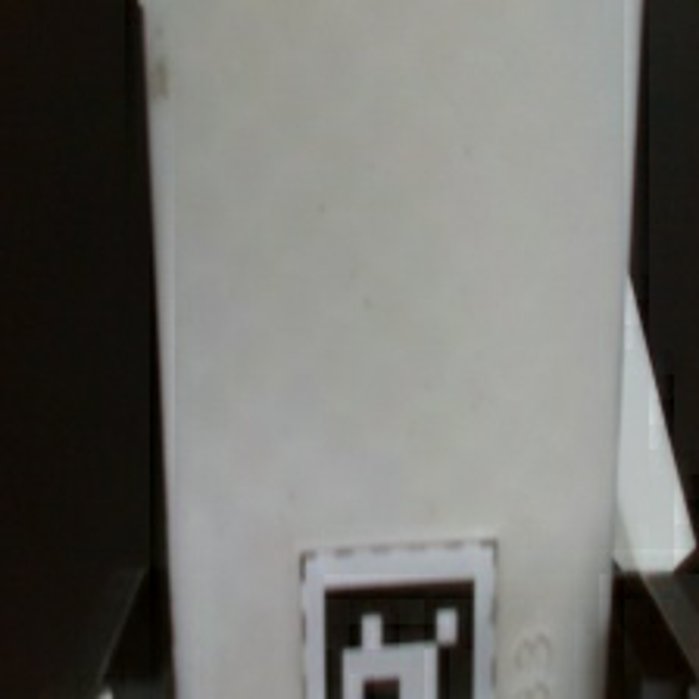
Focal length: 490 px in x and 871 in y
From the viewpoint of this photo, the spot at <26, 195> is 214 mm away.
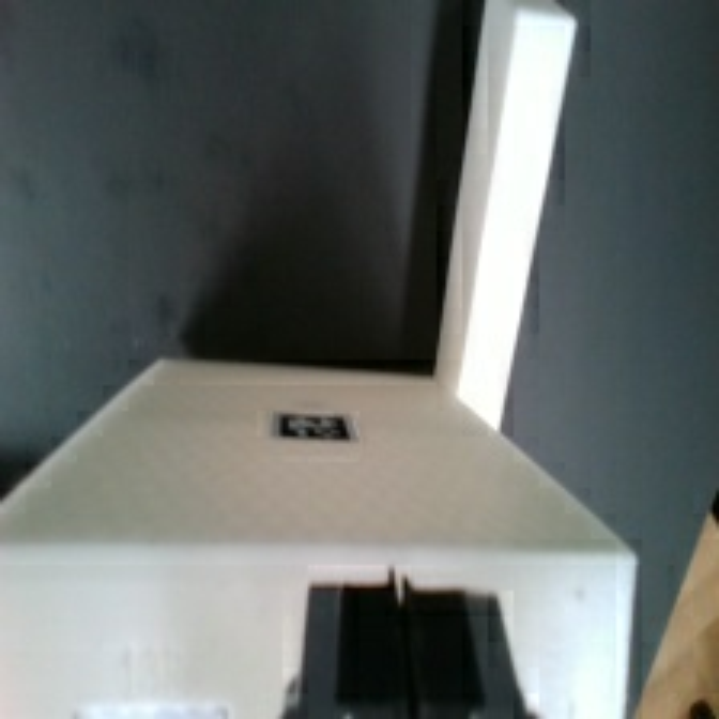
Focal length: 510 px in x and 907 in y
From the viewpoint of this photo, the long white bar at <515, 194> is 181 mm away.
